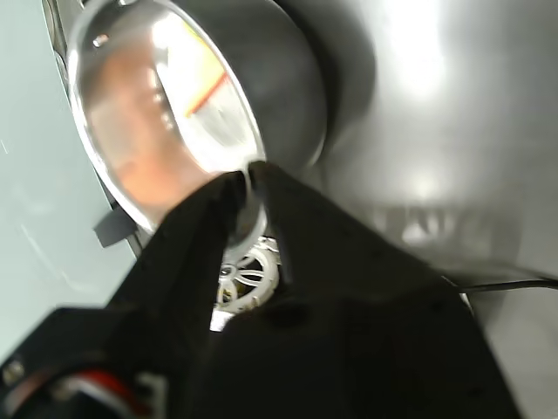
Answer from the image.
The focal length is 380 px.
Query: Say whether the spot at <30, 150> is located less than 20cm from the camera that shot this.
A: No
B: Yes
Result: A
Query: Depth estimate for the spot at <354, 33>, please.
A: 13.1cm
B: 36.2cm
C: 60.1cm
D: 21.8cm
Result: D
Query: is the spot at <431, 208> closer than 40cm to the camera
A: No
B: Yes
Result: B
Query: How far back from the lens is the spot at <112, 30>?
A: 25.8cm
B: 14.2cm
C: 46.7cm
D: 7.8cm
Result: A
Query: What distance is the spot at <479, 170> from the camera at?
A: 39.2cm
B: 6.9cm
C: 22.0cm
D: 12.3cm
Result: C
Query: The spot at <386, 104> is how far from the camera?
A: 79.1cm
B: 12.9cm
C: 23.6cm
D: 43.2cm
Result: C
